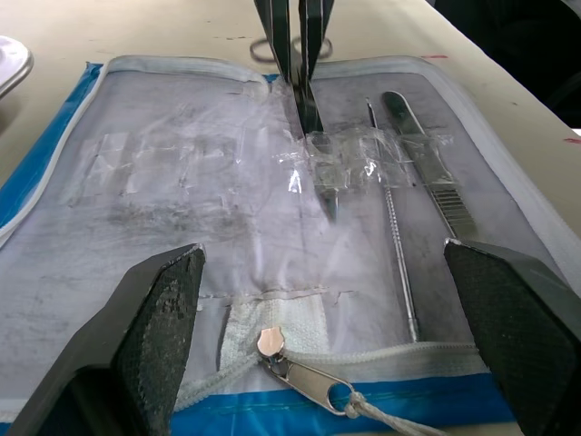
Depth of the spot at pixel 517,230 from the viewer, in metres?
Roughly 0.109 m
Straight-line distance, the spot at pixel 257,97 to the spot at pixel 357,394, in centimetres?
Roughly 13.3 cm
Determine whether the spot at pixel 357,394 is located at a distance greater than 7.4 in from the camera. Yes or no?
No
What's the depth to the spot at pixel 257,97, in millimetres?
Roughly 166 mm
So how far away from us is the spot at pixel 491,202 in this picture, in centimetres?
Roughly 11.8 cm
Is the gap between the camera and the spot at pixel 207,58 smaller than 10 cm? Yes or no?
No
